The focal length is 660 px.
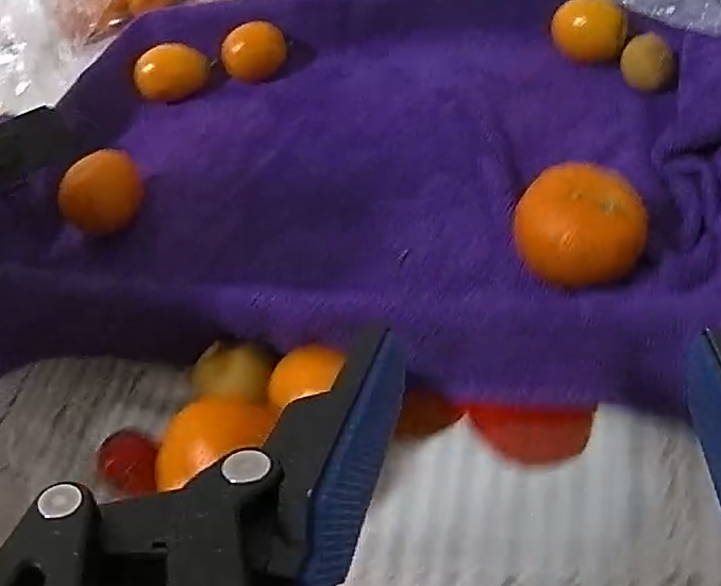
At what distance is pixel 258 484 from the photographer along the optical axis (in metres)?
0.083

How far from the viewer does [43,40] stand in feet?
1.340

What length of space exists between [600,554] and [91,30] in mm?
456

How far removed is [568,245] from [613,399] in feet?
0.159

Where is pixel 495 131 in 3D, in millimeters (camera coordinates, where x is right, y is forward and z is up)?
(55, 262, 67)

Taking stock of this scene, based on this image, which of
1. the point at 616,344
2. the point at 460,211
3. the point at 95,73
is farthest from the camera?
the point at 95,73

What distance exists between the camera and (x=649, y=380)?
0.166 m

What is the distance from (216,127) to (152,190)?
0.163ft

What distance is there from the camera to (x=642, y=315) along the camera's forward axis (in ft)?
0.513

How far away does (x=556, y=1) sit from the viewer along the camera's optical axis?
0.929 feet

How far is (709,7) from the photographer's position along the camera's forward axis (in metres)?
0.227

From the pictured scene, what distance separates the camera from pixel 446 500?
181mm

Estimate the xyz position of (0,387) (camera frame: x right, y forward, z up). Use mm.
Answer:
(-160, 256, -47)

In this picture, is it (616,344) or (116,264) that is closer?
(616,344)

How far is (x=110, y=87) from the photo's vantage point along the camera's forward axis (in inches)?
13.71

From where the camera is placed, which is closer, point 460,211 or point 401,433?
point 401,433

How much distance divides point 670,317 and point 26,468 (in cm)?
23.2

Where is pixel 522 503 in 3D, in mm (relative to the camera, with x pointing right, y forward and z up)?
(42, 173, -60)

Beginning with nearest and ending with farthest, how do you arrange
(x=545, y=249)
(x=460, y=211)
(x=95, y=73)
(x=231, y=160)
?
(x=545, y=249)
(x=460, y=211)
(x=231, y=160)
(x=95, y=73)

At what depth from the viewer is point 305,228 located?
0.259 m

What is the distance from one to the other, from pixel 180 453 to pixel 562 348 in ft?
0.351

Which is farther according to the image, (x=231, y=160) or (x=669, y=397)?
(x=231, y=160)

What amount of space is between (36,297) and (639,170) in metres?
0.239
